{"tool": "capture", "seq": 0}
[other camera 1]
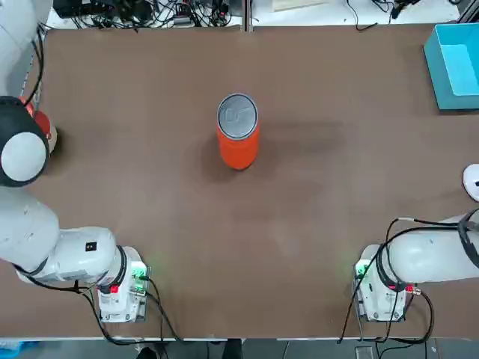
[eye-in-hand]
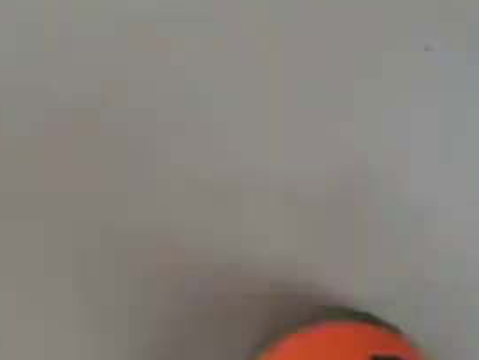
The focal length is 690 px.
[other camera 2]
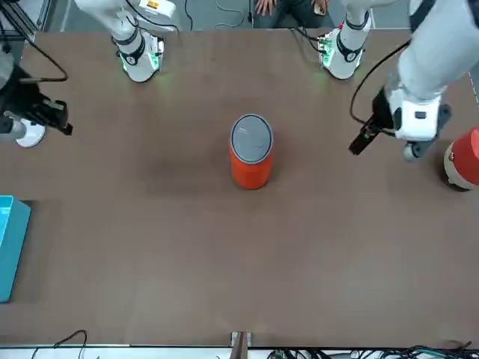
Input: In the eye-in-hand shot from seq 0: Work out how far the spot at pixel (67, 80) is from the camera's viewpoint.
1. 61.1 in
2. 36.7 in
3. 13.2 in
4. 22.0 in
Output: 4
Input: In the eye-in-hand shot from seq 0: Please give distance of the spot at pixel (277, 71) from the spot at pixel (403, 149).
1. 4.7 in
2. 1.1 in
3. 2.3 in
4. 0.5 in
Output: 1
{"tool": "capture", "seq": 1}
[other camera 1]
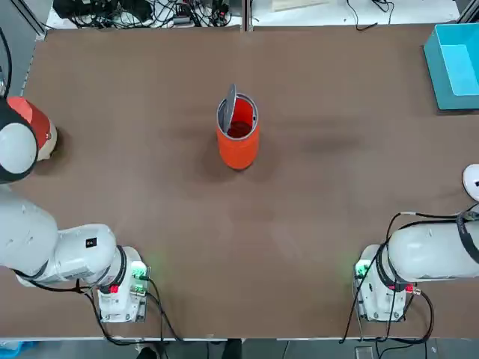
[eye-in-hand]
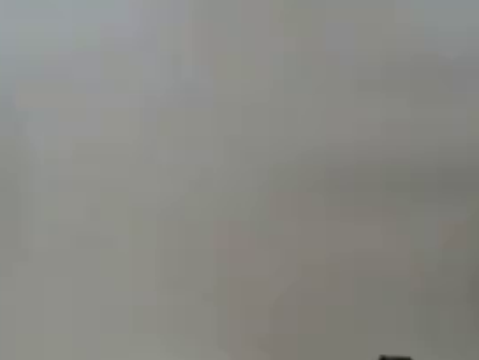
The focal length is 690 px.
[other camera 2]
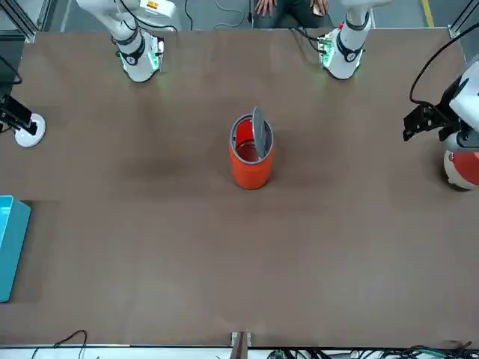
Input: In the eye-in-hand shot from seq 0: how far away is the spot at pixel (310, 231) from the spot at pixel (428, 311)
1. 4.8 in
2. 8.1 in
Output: 1
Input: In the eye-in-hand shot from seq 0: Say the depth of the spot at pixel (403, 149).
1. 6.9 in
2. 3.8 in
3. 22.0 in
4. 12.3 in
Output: 3
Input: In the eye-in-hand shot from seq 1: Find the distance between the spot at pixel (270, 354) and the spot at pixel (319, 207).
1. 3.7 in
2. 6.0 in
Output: 2
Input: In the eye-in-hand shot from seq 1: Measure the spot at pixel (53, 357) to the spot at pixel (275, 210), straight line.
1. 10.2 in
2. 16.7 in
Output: 1
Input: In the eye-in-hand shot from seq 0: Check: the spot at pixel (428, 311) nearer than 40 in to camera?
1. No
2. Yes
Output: 2
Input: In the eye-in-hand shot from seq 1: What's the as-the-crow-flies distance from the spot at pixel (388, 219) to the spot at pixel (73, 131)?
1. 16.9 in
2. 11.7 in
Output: 2
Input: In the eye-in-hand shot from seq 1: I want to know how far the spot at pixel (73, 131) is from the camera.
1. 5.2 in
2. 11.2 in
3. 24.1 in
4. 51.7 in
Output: 3
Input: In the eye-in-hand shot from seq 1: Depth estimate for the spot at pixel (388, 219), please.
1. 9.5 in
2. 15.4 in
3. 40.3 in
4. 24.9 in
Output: 4
